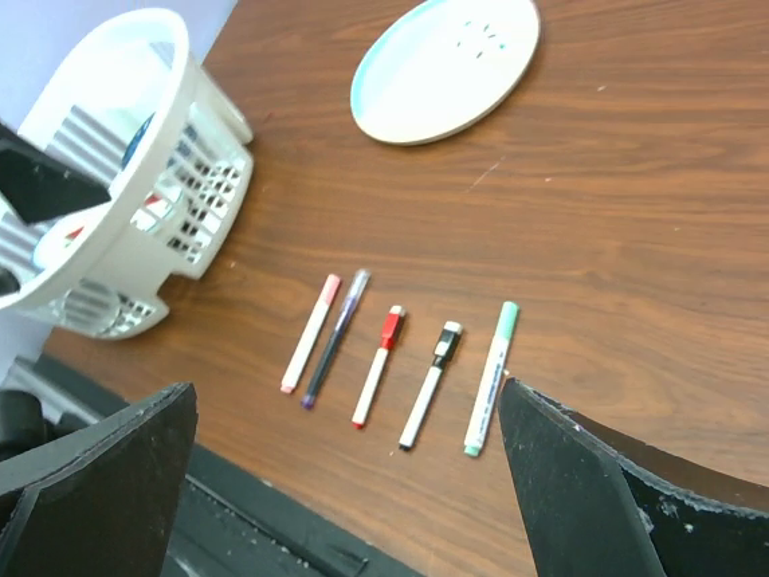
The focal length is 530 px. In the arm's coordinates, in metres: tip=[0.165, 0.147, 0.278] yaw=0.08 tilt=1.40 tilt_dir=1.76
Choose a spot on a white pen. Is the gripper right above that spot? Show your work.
White pen: pixel (481, 416)
Where the gripper would land: (549, 520)
Gap right in the image ≈ -0.035 m
Gap up in the image ≈ 0.075 m
Image right, in the arm's axes = (cos(yaw), sin(yaw)) = (cos(0.08), sin(0.08)) = (0.997, 0.080)
Image up, in the arm's axes = (-sin(yaw), cos(yaw)) = (-0.080, 0.997)
Move = gap right · image right + gap up · image up = -0.035 · (0.997, 0.080) + 0.075 · (-0.080, 0.997) = (-0.041, 0.072) m
Goal = tip + move = (0.165, 0.147) + (-0.041, 0.072) = (0.124, 0.219) m
Length of the move = √((-0.041)² + 0.072²) = 0.083 m
Lined up (within 0.02 m)? 0.083 ≥ 0.02, so no
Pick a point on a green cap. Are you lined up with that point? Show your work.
Green cap: pixel (510, 309)
Where the gripper would land: (549, 520)
Gap right in the image ≈ 0.000 m
Gap up in the image ≈ 0.158 m
Image right, in the arm's axes = (cos(yaw), sin(yaw)) = (cos(0.08), sin(0.08)) = (0.997, 0.080)
Image up, in the arm's axes = (-sin(yaw), cos(yaw)) = (-0.080, 0.997)
Move = gap right · image right + gap up · image up = 0.000 · (0.997, 0.080) + 0.158 · (-0.080, 0.997) = (-0.013, 0.158) m
Goal = tip + move = (0.165, 0.147) + (-0.013, 0.158) = (0.152, 0.305) m
Length of the move = √((-0.013)² + 0.158²) = 0.159 m
Lined up (within 0.02 m)? 0.159 ≥ 0.02, so no
